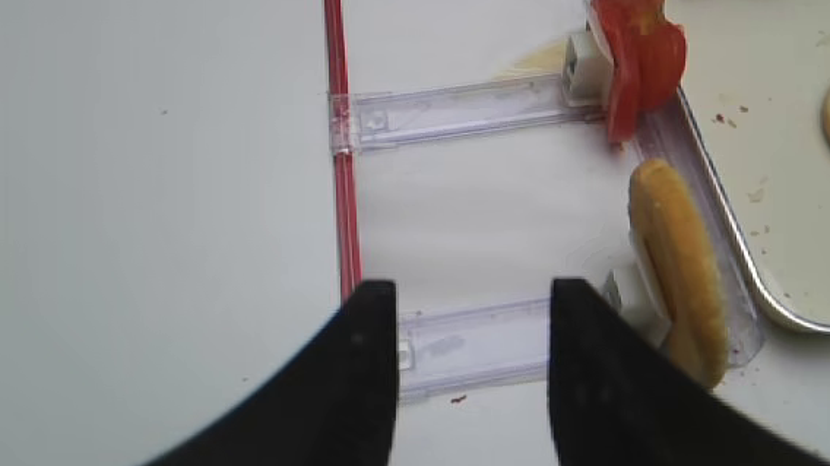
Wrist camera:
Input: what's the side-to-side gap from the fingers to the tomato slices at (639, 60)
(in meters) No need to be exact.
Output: 0.09 m right
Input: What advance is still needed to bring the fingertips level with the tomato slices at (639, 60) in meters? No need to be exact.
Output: roughly 0.26 m
